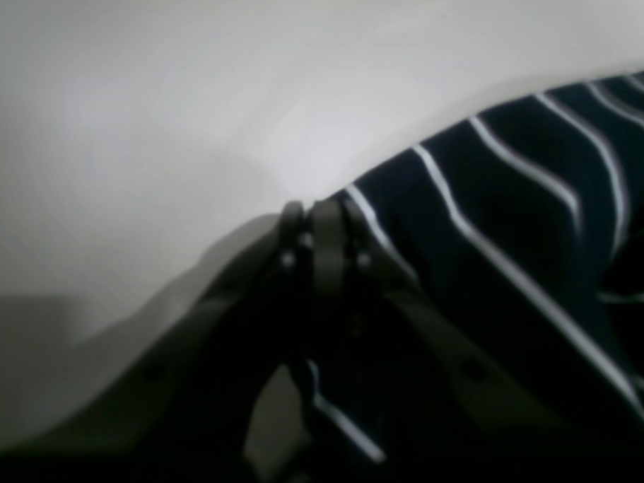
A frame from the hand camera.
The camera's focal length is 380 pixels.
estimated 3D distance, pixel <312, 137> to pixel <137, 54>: 5.9 cm
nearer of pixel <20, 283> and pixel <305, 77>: Pixel <20, 283>
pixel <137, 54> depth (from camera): 11.5 cm
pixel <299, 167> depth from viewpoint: 12.9 cm
